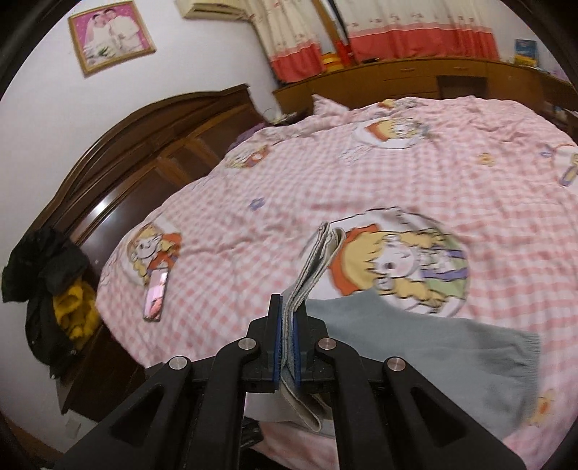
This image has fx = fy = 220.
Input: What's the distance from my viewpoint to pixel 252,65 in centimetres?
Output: 173.6
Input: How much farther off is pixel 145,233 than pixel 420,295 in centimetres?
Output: 37.2
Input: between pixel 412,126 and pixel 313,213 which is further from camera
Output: pixel 412,126
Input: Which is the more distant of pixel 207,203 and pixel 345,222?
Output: pixel 207,203
